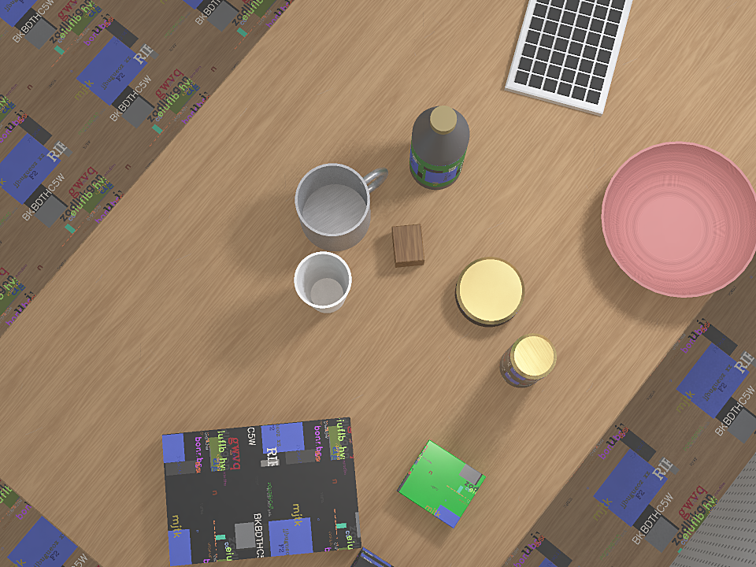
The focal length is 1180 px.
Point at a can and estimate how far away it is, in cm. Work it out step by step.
Position in the image: (489, 291)
Edge pixels: (489, 257), (489, 327)
Size in pixels = 327 - 257 = 70 px
Real size: about 8.7 cm
Depth = focal length * real size / size in pixels = 1180 * 8.7 / 70 = 146.7 cm
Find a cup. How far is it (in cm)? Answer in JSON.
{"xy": [323, 281], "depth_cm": 149.6}
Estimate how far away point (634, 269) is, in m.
1.477
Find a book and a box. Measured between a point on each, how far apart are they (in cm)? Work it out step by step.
Book: at (261, 491), depth: about 142.9 cm
Box: at (441, 483), depth: about 143.1 cm
Offset in the image plane: about 21.8 cm
Depth offset = 143.1 - 142.9 = 0.2 cm
Straight-line distance = sqrt(offset in the image plane^2 + depth offset^2) = sqrt(21.8^2 + 0.2^2) = 21.8 cm
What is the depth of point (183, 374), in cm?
148.1
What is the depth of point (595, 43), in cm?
153.4
